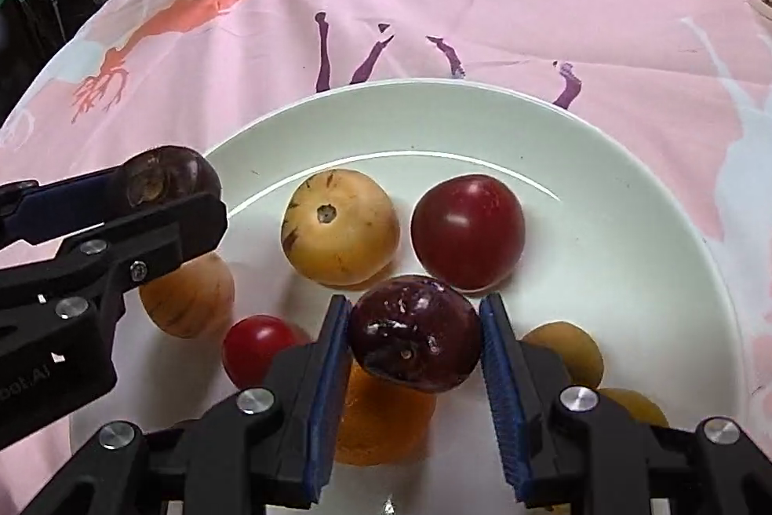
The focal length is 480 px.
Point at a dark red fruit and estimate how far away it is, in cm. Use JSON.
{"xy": [414, 331], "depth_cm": 10.9}
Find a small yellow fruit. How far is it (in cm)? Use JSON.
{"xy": [571, 341], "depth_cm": 13.8}
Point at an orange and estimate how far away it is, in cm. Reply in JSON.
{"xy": [384, 427], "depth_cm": 13.0}
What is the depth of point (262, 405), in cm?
7.4
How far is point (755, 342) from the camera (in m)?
0.142
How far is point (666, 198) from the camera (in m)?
0.153
